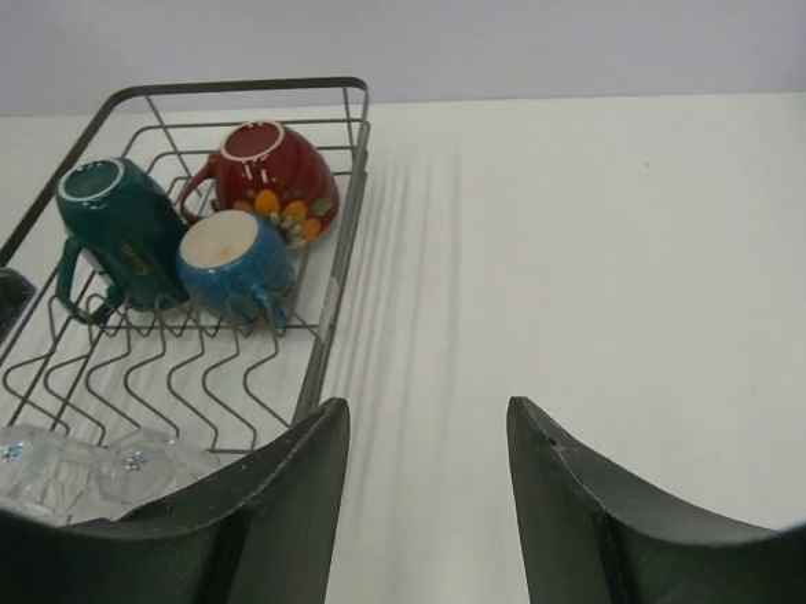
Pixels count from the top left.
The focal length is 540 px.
Which way sideways should the red patterned cup seen at (267, 171) move so that it sits halfway across the photo horizontally? right
which way from the gripper is the dish rack seen at (194, 377) in the image, left or right? left
Does the teal mug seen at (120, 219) appear to the left or to the right of the red patterned cup seen at (267, 171) in the frame? left
In the image, to move the teal mug to the dish rack seen at (194, 377), is the direction down or up? down
hey, quick one: which side does the dark-blue cup seen at (234, 260) need to scoot toward to be centred horizontally in the picture? right
For moving the dish rack seen at (194, 377) to the red patterned cup seen at (267, 171), state the direction in the image: up or down. up
For reaching the dish rack seen at (194, 377), does the dark-blue cup seen at (234, 260) go up or down in the picture? down
